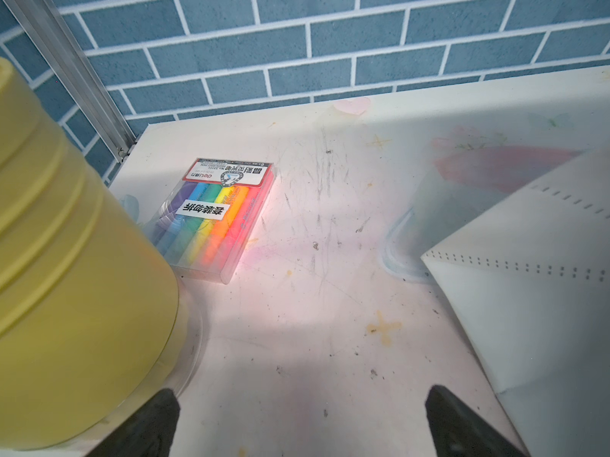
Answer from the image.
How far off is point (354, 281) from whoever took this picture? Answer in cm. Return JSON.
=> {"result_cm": 20.0}
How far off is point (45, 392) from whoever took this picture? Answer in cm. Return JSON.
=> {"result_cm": 8.8}
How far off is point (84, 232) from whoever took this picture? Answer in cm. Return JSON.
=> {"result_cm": 9.2}
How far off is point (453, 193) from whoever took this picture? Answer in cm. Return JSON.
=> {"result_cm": 24.8}
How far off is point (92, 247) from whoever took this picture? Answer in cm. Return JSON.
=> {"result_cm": 9.5}
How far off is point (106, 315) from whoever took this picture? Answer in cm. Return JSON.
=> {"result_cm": 10.1}
